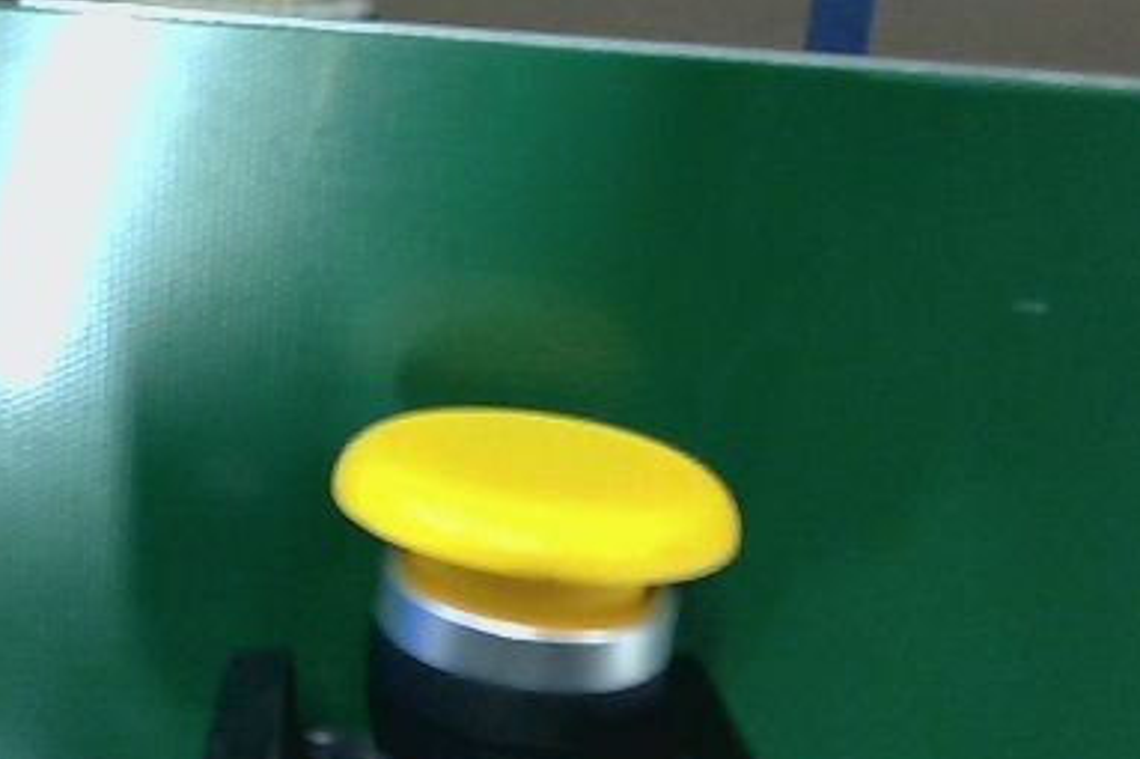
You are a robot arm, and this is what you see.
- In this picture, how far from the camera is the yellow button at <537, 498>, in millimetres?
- 138 mm
